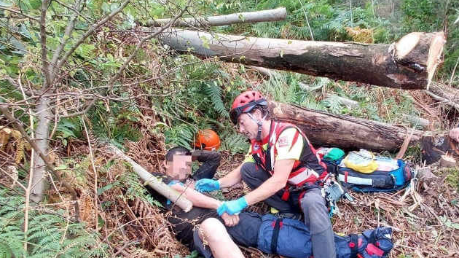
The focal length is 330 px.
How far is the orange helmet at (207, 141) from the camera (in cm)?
398.2
